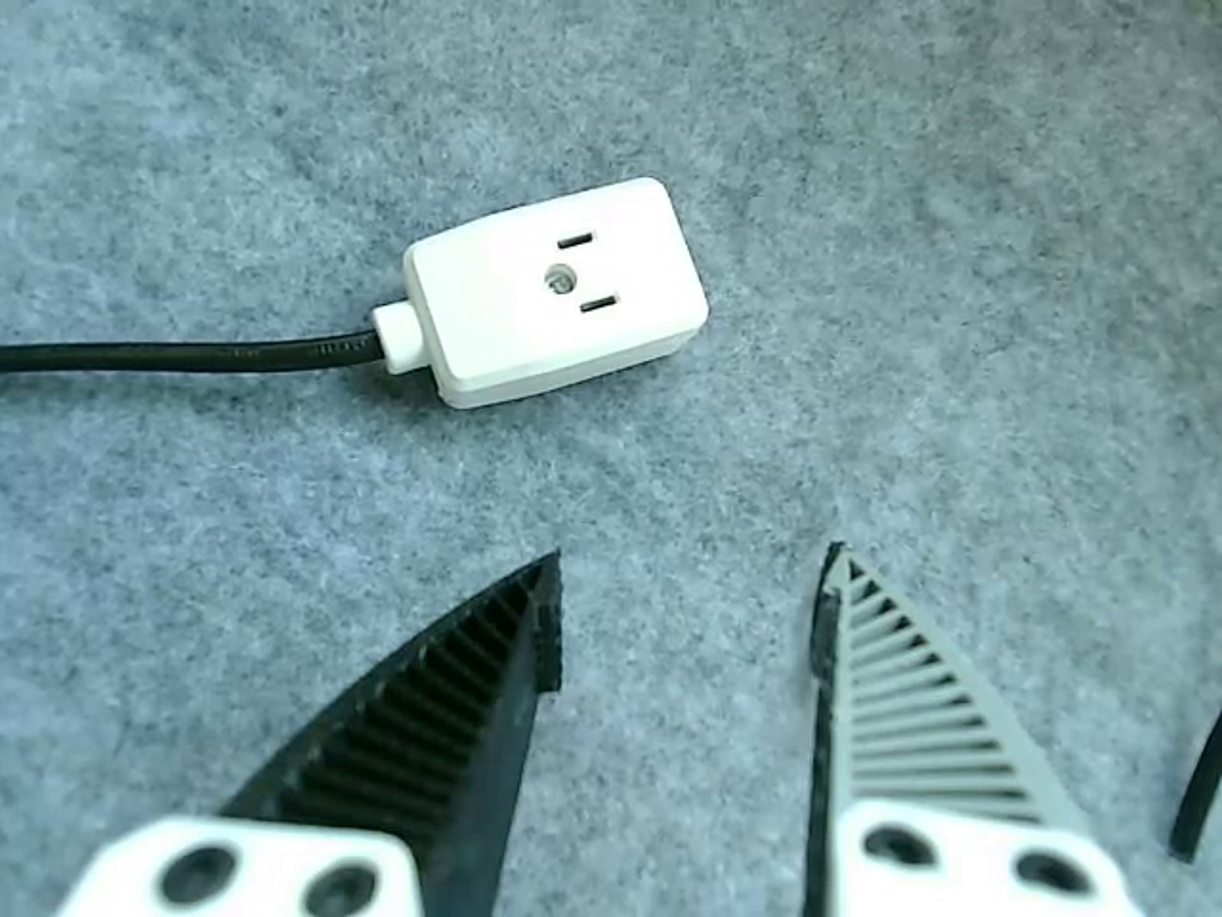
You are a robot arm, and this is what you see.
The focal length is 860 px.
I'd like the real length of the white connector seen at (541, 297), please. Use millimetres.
About 57 mm, I think.
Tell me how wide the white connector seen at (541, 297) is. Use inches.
Close to 1.3 in.
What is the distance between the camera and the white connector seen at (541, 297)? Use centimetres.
It's roughly 15.0 cm from the lens.
